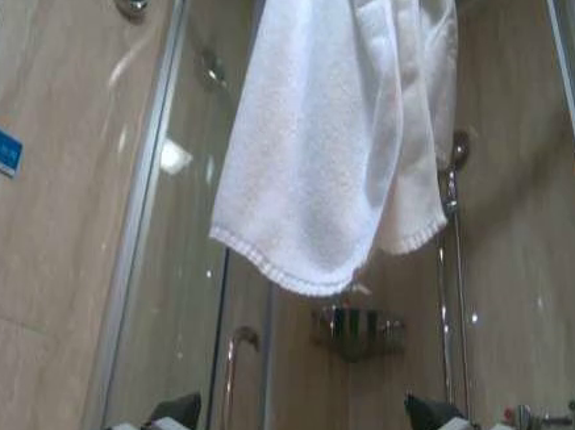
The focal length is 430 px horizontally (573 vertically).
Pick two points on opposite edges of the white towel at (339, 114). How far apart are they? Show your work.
Real size ≈ 31.4 cm
Opposite edges: (240, 106), (450, 125)
Size in pixels = √((450 − 240)² + (125 − 106)²) = 211 px
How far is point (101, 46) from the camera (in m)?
1.041
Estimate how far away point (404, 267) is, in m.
1.485
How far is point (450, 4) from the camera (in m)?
0.648
